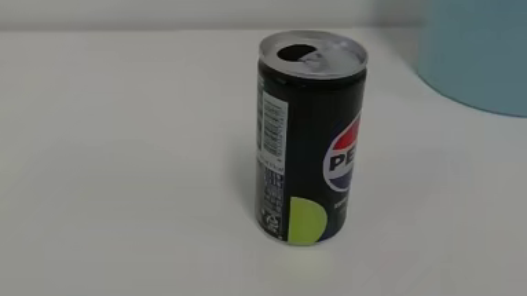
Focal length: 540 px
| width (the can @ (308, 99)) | 49mm |
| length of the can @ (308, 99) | 113mm |
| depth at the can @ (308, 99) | 245mm |
